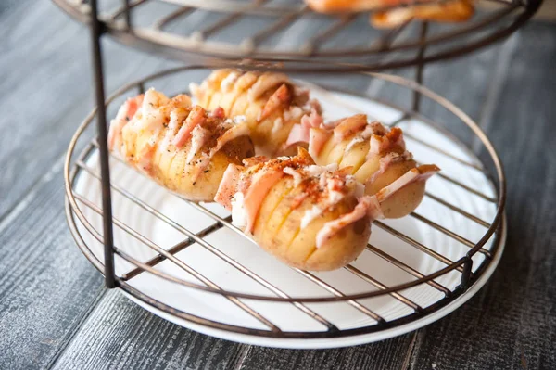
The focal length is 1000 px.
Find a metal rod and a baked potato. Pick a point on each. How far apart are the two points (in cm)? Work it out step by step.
Metal rod: at (206, 246), depth ≈ 54.4 cm
Baked potato: at (300, 210), depth ≈ 50.6 cm
Difference across the image ≈ 5.5 cm
Depth difference = 54.4 − 50.6 = 3.8 cm
Distance = √(difference across the image² + depth difference²) = √(5.5² + 3.8²) = 6.7 cm
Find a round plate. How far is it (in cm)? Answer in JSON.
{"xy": [292, 279], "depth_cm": 56.5}
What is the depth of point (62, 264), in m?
0.598
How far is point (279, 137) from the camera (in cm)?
59.0
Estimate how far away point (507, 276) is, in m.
0.602
